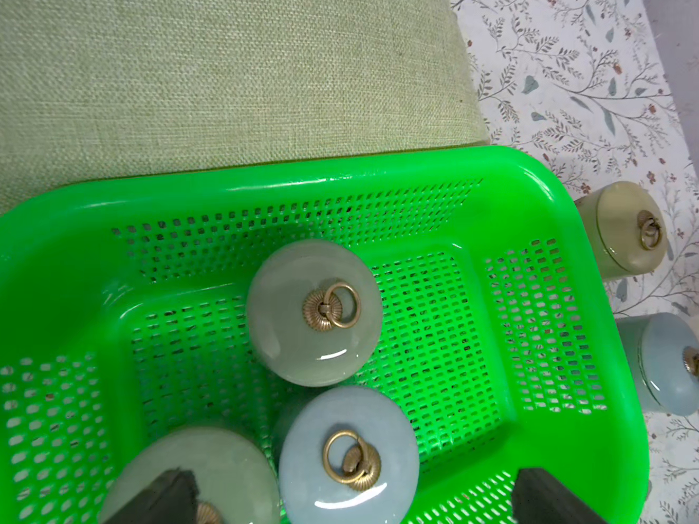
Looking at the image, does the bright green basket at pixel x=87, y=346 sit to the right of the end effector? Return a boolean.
false
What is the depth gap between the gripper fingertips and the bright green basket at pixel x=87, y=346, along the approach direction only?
11.7 cm
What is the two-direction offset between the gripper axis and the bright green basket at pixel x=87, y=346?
left 17.0 cm; down 4.1 cm
